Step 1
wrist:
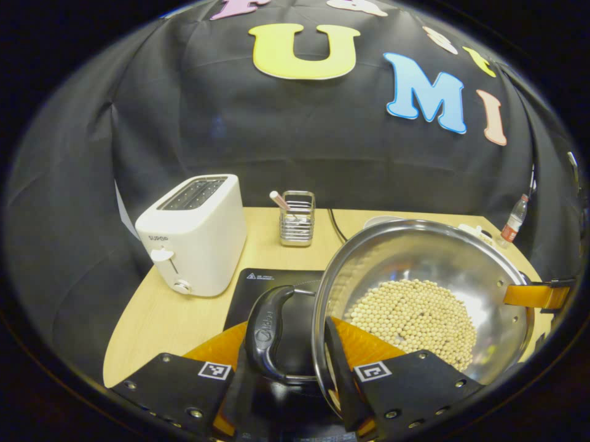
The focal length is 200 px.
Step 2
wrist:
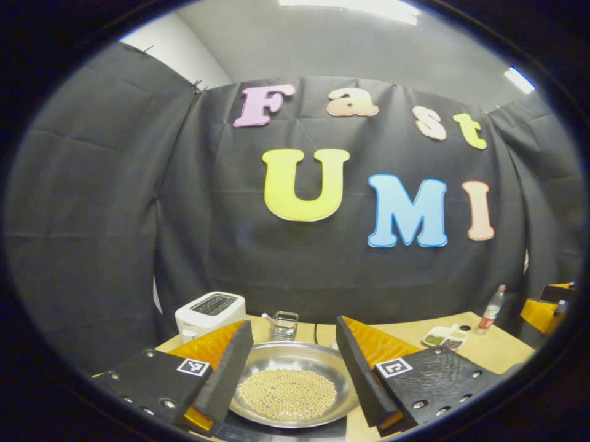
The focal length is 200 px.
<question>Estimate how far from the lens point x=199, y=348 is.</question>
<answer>8.8 cm</answer>
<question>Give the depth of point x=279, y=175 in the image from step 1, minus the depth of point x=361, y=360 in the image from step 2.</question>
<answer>50.9 cm</answer>
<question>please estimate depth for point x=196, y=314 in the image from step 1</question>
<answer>27.5 cm</answer>
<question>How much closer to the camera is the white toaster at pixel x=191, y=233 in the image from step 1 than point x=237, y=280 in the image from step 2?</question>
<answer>52.8 cm</answer>
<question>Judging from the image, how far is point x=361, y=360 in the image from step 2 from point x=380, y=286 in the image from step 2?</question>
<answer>71.5 cm</answer>
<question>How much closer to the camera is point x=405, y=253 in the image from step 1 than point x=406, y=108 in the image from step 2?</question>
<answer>52.5 cm</answer>
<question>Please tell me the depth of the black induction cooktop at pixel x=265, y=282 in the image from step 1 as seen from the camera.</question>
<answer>28.7 cm</answer>
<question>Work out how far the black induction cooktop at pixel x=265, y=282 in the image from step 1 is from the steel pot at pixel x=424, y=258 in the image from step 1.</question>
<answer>23.3 cm</answer>
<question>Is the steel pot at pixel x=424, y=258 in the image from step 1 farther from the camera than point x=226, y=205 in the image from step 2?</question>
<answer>No</answer>
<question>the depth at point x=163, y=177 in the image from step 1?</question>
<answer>55.1 cm</answer>
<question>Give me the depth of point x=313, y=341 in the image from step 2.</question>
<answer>55.3 cm</answer>
